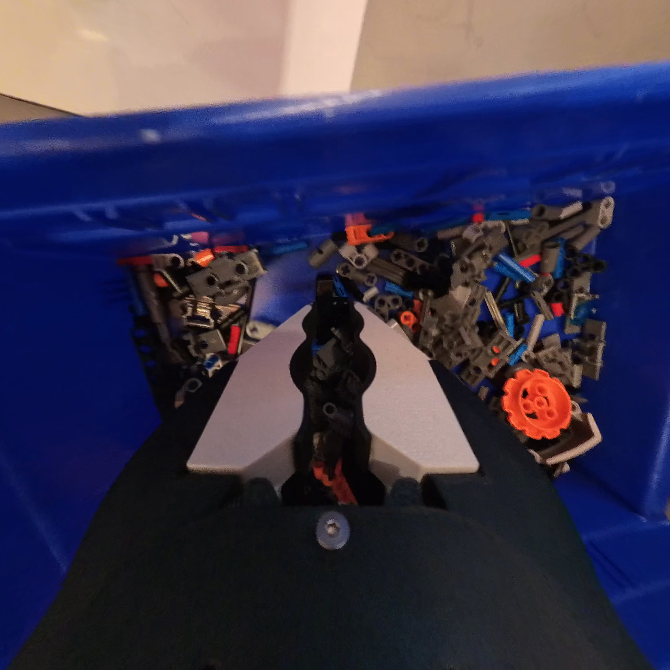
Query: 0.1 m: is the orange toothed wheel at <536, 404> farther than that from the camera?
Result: yes
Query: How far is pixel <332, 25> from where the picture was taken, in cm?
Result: 12.5 cm
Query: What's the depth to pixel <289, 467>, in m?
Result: 0.071 m
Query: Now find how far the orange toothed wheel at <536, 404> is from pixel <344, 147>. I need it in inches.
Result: 7.1 in
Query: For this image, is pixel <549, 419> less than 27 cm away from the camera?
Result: yes
